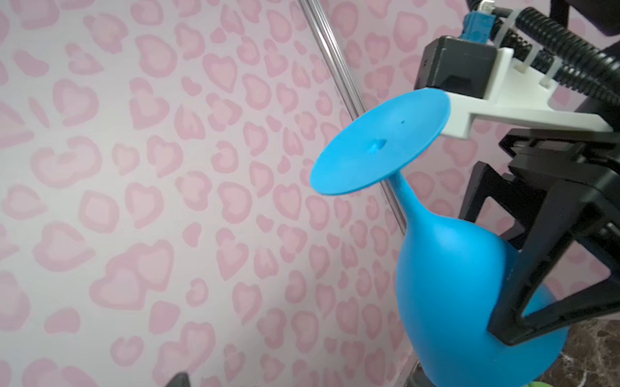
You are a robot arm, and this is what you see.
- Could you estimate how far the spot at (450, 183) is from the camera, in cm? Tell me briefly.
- About 81.4 centimeters.
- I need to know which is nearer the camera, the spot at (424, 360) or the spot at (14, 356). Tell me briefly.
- The spot at (424, 360) is closer to the camera.
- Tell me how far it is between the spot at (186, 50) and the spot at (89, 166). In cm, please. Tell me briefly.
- They're about 26.0 centimeters apart.
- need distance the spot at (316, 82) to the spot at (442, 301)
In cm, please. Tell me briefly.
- They're about 68.4 centimeters apart.
